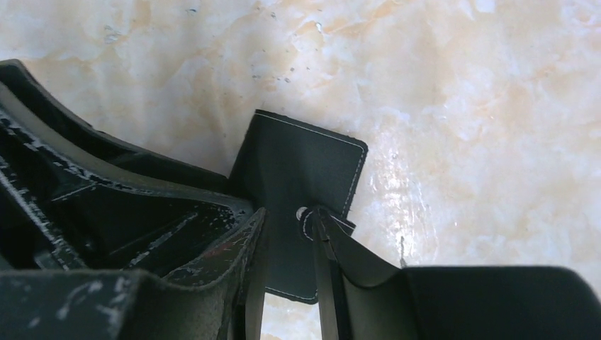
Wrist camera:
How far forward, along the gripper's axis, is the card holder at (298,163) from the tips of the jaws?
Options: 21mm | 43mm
43mm
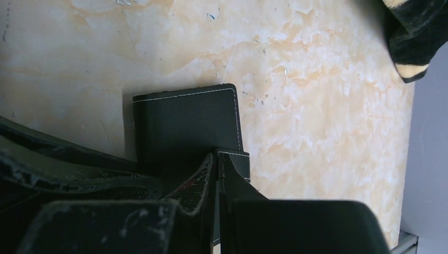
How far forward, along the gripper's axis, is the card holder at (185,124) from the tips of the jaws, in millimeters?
11mm
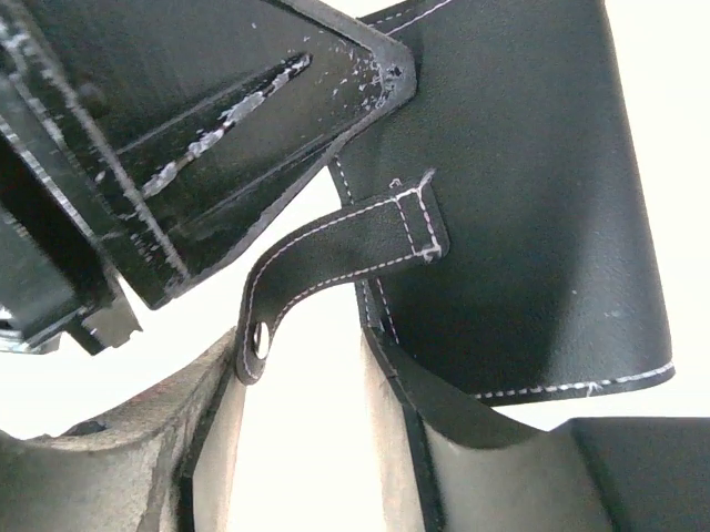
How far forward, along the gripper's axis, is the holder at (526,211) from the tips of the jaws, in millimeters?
7mm
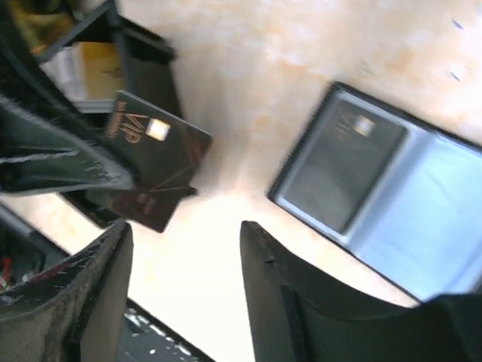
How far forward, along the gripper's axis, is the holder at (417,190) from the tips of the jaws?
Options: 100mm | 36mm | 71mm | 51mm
71mm
